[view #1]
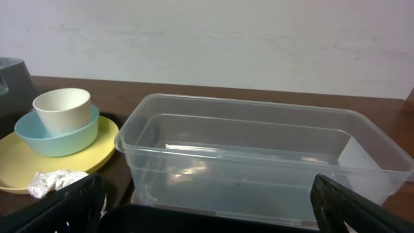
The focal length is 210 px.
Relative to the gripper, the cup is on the left.
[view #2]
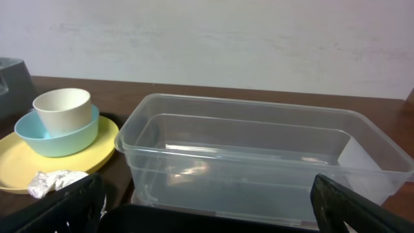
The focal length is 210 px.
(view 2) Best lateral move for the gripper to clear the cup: right.
